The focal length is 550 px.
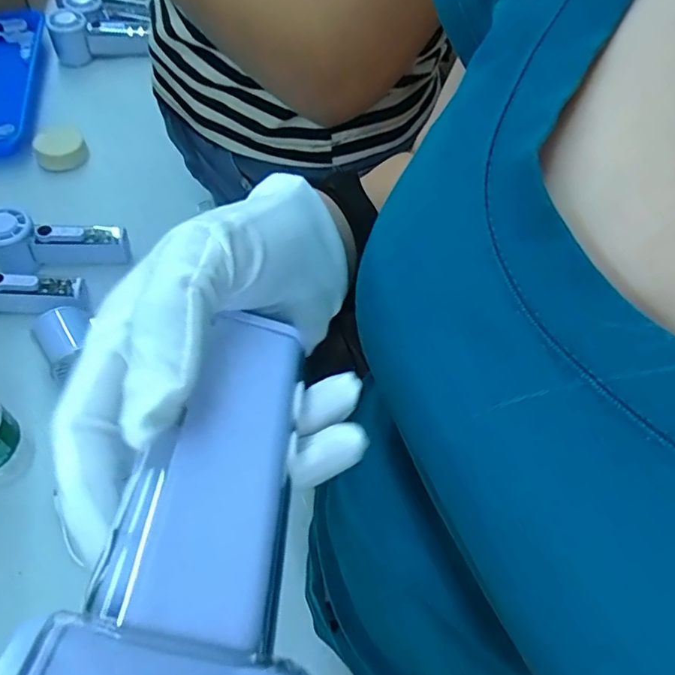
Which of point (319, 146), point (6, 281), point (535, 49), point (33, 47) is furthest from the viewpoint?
point (33, 47)

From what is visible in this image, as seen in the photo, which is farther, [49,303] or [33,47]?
[33,47]

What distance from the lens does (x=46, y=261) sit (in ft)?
2.056

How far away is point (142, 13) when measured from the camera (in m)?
0.923

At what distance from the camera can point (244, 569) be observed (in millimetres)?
122

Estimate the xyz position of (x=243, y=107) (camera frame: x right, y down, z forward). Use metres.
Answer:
(-0.074, -0.177, 0.439)

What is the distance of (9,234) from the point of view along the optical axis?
588 millimetres

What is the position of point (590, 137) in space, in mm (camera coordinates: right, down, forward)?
(64, -50, 147)

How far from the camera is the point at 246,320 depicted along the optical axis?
0.173 m

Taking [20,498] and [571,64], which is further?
[20,498]

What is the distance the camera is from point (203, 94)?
17.86 inches

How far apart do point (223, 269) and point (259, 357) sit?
0.098ft

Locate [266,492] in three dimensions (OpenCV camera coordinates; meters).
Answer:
(-0.019, 0.040, 0.138)

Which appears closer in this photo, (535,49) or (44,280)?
(535,49)

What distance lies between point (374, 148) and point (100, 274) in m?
0.380

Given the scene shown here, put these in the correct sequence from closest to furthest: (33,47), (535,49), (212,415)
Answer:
(212,415), (535,49), (33,47)

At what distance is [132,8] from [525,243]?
100.9 centimetres

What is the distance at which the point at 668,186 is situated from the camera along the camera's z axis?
13.2 cm

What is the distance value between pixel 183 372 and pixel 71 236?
562mm

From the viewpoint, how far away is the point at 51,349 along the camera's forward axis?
20.35 inches

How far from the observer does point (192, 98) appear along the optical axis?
0.462 meters

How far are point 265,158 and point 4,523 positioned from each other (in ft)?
1.251

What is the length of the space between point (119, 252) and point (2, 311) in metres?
0.137
